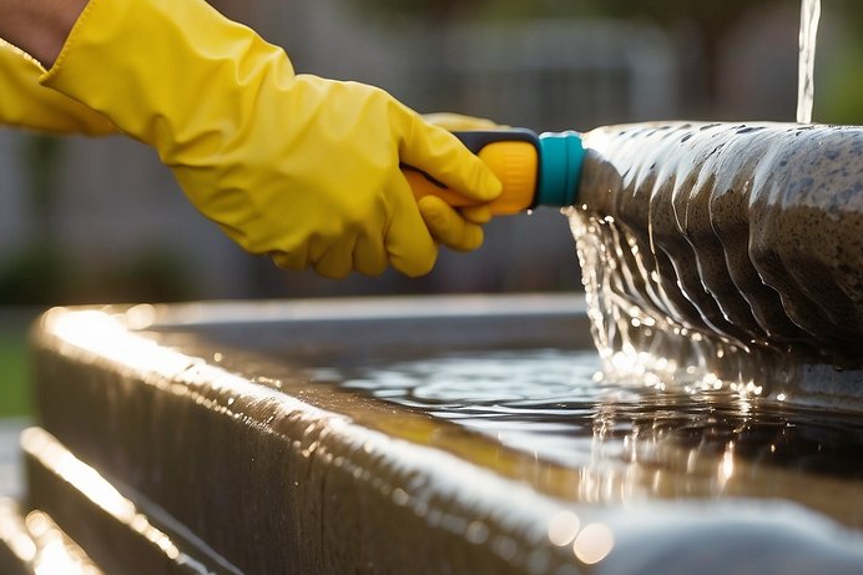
Can you tell whether the hose nozzle at (x=518, y=169) is broader than 0.093 ft?
a) Yes b) No
a) Yes
Report the point-to-point distance between the yellow rubber glove at (x=261, y=131) and the hose nozzle at (x=518, y=169).
0.5 ft
